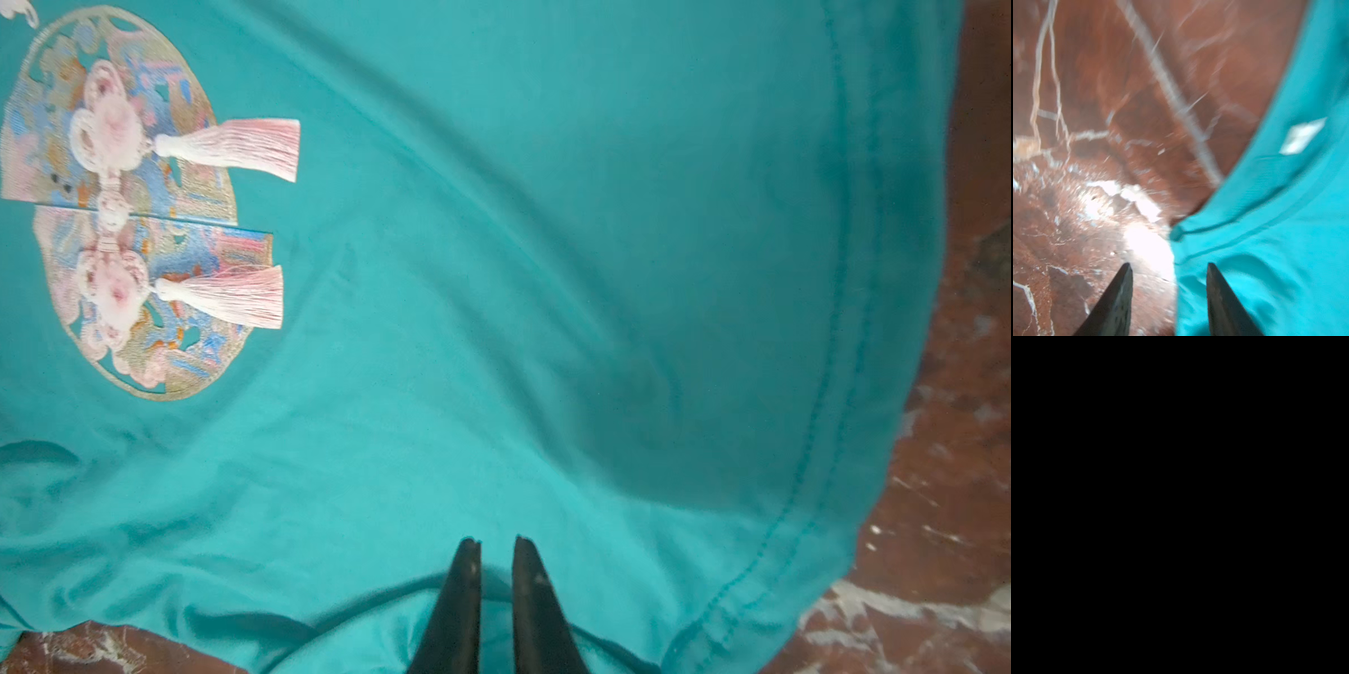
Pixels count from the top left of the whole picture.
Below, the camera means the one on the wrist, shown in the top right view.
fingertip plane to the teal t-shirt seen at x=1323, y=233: 39 mm
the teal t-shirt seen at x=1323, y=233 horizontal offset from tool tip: Right by 113 mm
